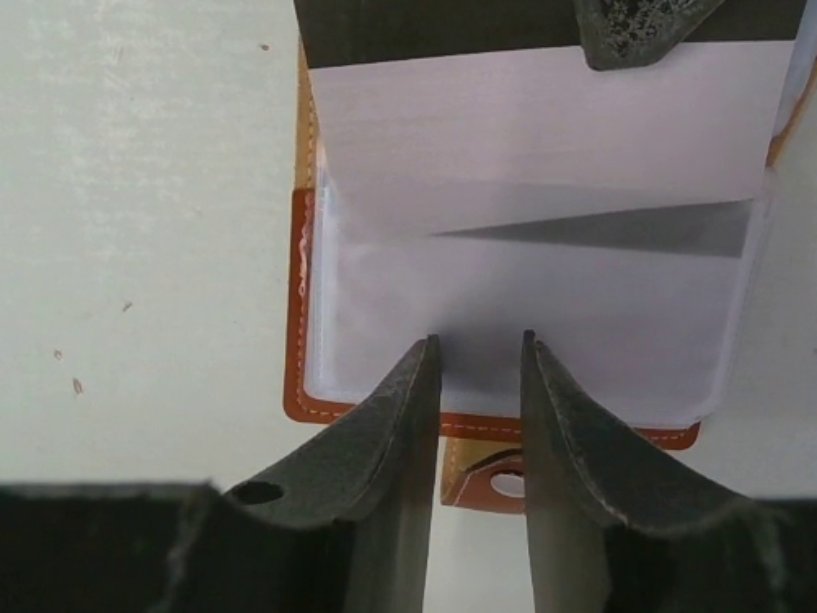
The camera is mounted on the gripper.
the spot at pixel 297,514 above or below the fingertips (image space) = below
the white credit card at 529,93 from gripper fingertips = 0.054 m
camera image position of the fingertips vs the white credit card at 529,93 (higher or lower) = lower
